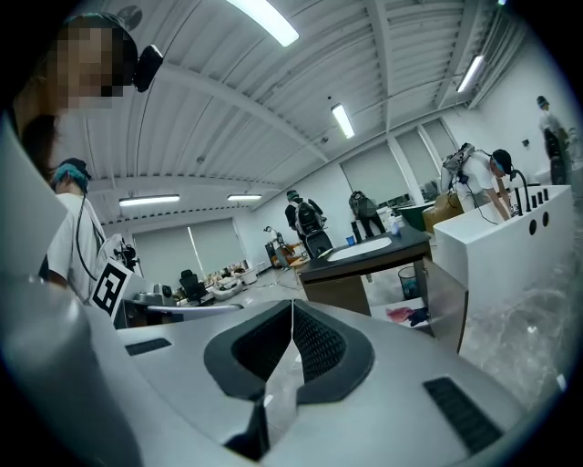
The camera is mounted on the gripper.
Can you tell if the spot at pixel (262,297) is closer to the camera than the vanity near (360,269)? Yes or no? No
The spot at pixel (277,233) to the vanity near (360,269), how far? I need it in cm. 369.7 cm
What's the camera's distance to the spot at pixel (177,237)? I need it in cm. 350.1 cm
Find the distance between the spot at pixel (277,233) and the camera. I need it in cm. 428.4 cm
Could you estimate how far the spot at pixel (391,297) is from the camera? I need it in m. 1.210 m
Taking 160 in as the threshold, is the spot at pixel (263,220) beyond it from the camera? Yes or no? Yes
